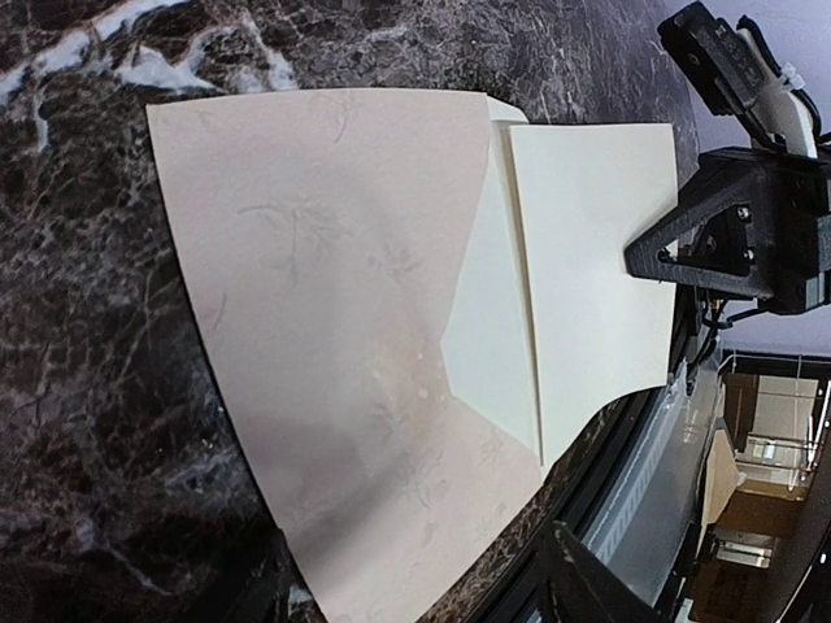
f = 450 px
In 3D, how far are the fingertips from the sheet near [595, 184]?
16.0 cm

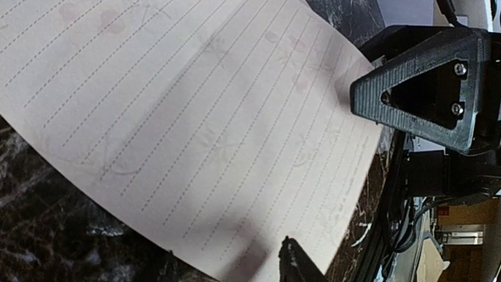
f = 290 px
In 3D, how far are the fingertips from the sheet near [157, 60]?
7.3 cm

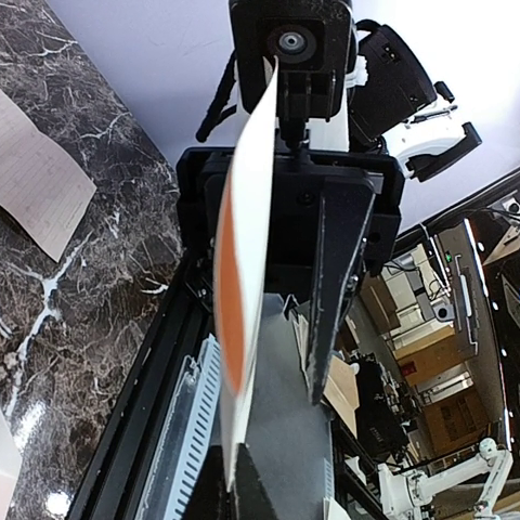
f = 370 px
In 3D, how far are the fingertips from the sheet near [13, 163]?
34.3 cm

